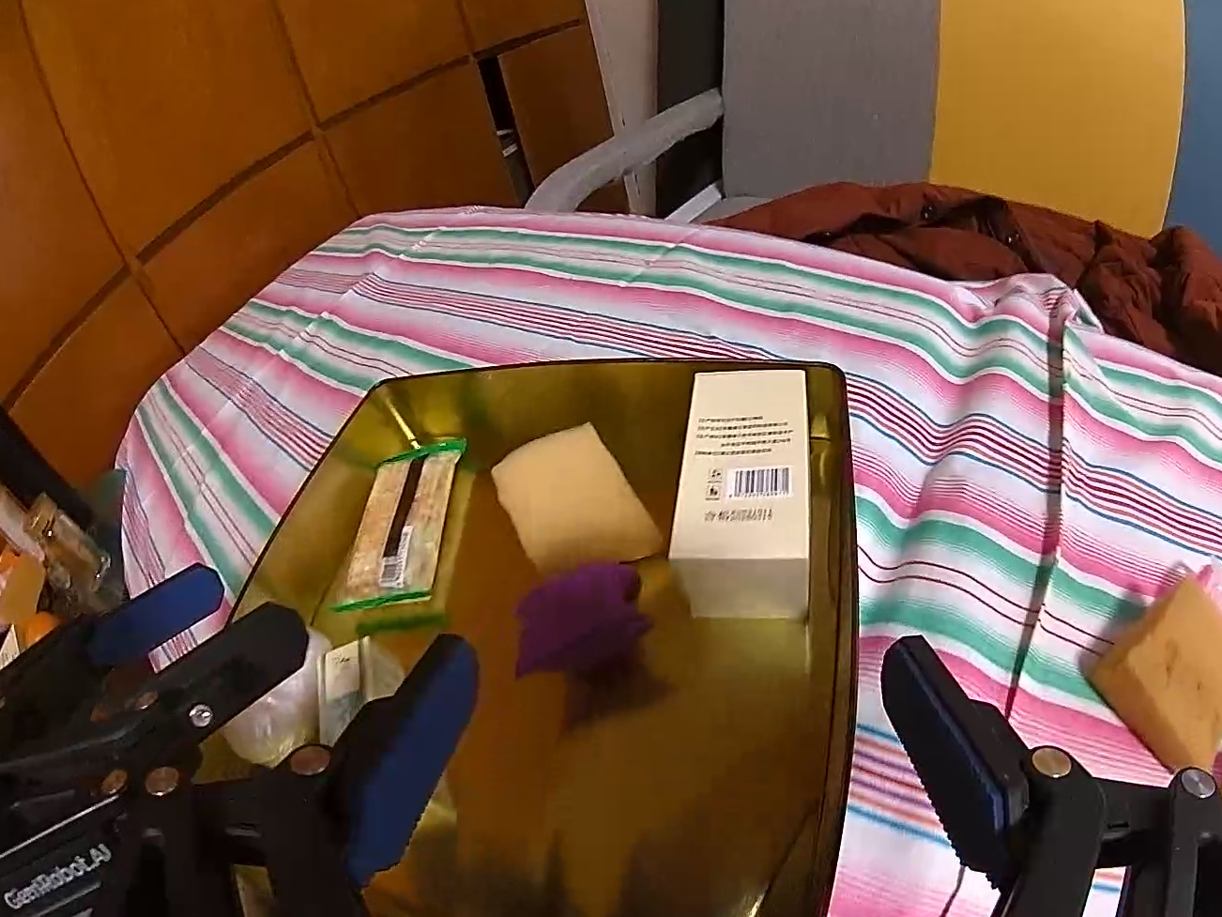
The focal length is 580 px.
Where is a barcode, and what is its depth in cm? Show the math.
Position in the image: (762, 481)
Endpoints: (728, 483), (790, 481)
Span in pixels = √((790 - 728)² + (483 - 481)²) = 62 px
Actual span ≈ 2.3 cm
Distance = focal length × actual span / span in pixels = 580 × 2.3 / 62 = 21.5 cm
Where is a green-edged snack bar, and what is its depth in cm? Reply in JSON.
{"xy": [404, 532], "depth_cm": 26.9}
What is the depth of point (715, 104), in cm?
84.3
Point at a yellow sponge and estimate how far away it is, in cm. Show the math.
Position in the image: (573, 504)
Endpoints: (518, 540), (625, 478)
Span in pixels = √((625 - 518)² + (540 - 478)²) = 124 px
Actual span ≈ 5.4 cm
Distance = focal length × actual span / span in pixels = 580 × 5.4 / 124 = 25.3 cm
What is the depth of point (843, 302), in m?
0.36
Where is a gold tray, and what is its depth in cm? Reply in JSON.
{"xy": [756, 903], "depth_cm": 16.2}
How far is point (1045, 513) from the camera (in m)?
0.24
